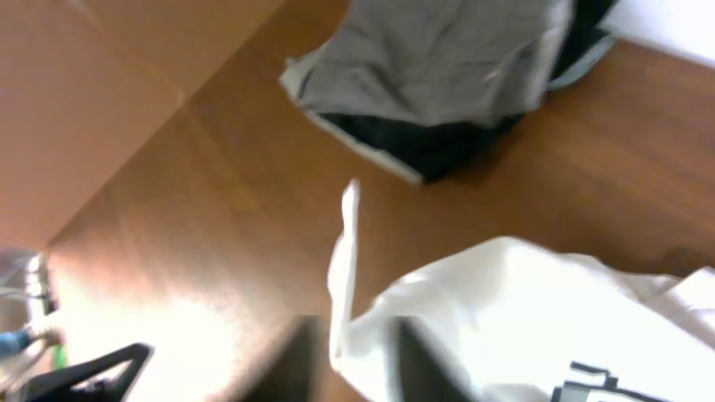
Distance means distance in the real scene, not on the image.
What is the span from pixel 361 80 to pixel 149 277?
416 mm

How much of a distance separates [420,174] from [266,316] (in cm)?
24.0

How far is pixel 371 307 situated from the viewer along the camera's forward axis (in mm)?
375

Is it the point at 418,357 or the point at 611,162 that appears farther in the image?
the point at 611,162

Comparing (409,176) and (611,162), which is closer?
(611,162)

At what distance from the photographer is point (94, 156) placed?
0.64 metres

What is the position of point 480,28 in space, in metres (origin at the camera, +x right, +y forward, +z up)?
(0.132, 0.375, 0.178)

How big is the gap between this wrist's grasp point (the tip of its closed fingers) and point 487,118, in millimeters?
263

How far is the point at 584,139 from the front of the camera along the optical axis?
1.186 ft

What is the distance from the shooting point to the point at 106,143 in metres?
0.64

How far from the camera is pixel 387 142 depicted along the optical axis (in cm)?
40.3

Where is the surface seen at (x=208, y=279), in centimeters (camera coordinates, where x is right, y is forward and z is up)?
(-19.3, 47.8, -10.6)

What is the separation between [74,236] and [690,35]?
0.90 metres

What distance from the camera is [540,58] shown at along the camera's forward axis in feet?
1.10

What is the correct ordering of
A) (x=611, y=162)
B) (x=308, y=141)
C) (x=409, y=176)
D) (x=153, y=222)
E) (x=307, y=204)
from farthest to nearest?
1. (x=153, y=222)
2. (x=308, y=141)
3. (x=307, y=204)
4. (x=409, y=176)
5. (x=611, y=162)

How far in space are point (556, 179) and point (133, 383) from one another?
0.41m

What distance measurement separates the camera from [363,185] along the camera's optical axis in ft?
1.45

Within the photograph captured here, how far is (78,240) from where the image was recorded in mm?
636

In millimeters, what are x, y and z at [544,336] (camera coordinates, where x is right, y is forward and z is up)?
(154, 291, -111)

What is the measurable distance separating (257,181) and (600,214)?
1.346ft

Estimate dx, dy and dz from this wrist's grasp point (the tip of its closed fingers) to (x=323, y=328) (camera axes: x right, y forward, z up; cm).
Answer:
(-3.3, 29.2, -10.3)

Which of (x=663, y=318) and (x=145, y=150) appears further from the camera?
(x=145, y=150)

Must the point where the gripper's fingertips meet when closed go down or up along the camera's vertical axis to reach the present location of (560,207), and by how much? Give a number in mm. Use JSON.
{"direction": "up", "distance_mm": 28}

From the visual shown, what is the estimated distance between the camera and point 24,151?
0.57m

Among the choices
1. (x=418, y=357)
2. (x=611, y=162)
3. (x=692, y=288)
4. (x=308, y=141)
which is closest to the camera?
(x=418, y=357)

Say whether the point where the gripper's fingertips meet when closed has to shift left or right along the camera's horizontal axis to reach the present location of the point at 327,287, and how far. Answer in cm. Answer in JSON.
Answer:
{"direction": "left", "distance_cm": 2.9}

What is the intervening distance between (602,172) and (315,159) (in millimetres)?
325
